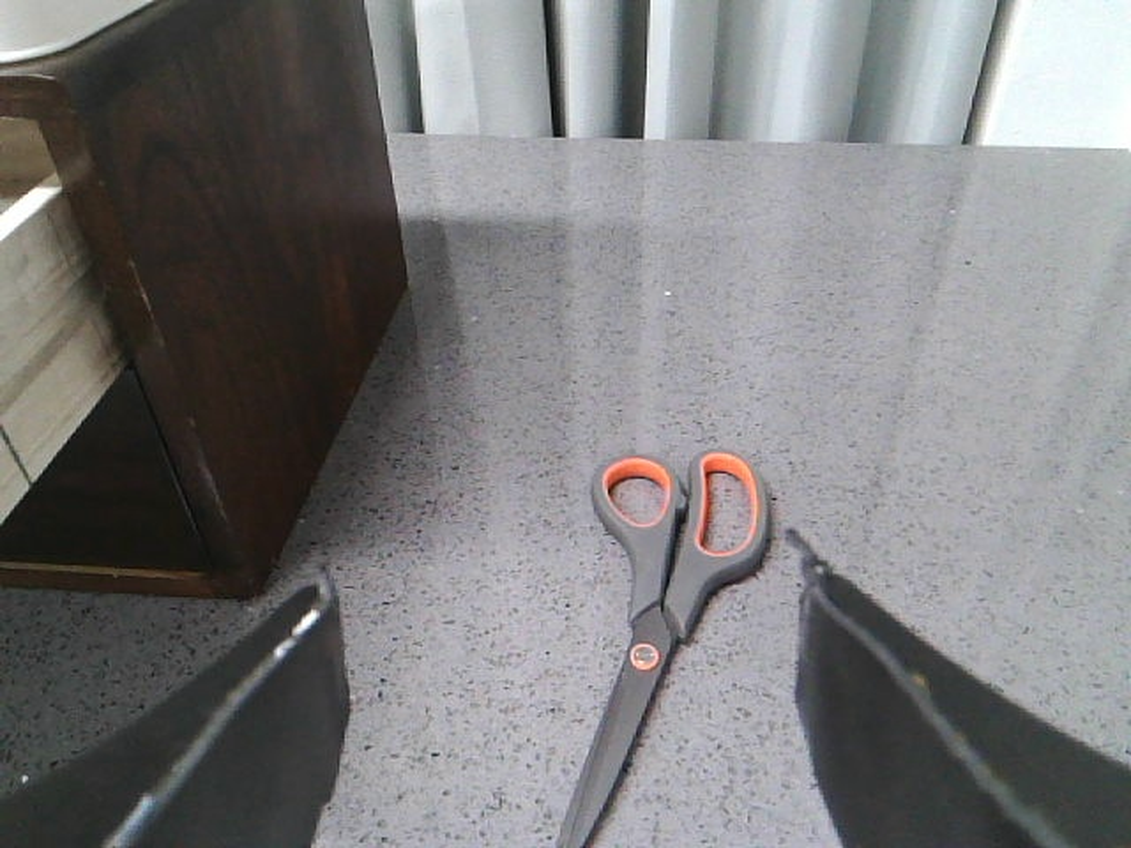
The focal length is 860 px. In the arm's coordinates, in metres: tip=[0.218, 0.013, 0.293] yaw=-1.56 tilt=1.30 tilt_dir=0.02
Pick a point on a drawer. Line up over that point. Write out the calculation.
Drawer: at (60, 352)
Going straight down, the gripper lands: below the image
Gap right in the image ≈ -0.145 m
Gap up in the image ≈ 0.136 m
Image right, in the arm's axes = (cos(yaw), sin(yaw)) = (cos(-1.56), sin(-1.56)) = (0.011, -1.000)
Image up, in the arm's axes = (-sin(yaw), cos(yaw)) = (1.000, 0.011)
Move = gap right × image right + gap up × image up = -0.145 × (0.011, -1.000) + 0.136 × (1.000, 0.011) = (0.134, 0.146) m
Goal = tip + move = (0.218, 0.013) + (0.134, 0.146) = (0.352, 0.159) m
Distance to move = √(0.134² + 0.146²) = 0.198 m
Lined up to begin with (within 0.02 m)? 0.198 ≥ 0.02, so no
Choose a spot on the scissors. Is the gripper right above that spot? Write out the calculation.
Scissors: at (681, 575)
Going straight down, the gripper lands: below the image
Gap right in the image ≈ 0.037 m
Gap up in the image ≈ 0.160 m
Image right, in the arm's axes = (cos(yaw), sin(yaw)) = (cos(-1.56), sin(-1.56)) = (0.011, -1.000)
Image up, in the arm's axes = (-sin(yaw), cos(yaw)) = (1.000, 0.011)
Move = gap right × image right + gap up × image up = 0.037 × (0.011, -1.000) + 0.160 × (1.000, 0.011) = (0.160, -0.035) m
Goal = tip + move = (0.218, 0.013) + (0.160, -0.035) = (0.378, -0.022) m
Distance to move = √(0.160² + (-0.035)²) = 0.164 m
Lined up (within 0.02 m)? 0.164 ≥ 0.02, so no
